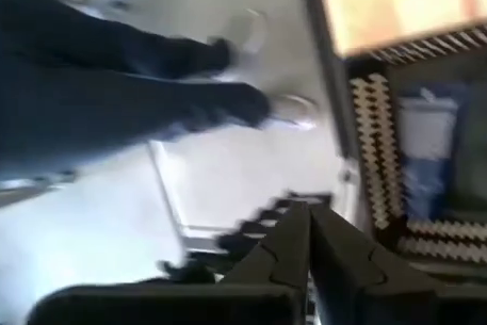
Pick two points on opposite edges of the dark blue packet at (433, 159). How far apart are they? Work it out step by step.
Physical size: about 10.1 cm
Opposite edges: (433, 84), (433, 218)
Apparent size = 218 - 84 = 134 px
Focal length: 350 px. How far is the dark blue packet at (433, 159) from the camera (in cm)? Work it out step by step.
Distance = focal length * physical size / apparent size = 350 * 10.1 / 134 = 26.4 cm
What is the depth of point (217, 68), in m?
1.267
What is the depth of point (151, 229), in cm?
211.8
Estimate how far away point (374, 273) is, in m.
0.062
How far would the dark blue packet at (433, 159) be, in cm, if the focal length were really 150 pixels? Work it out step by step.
Distance = focal length * physical size / apparent size = 150 * 10.1 / 134 = 11.3 cm
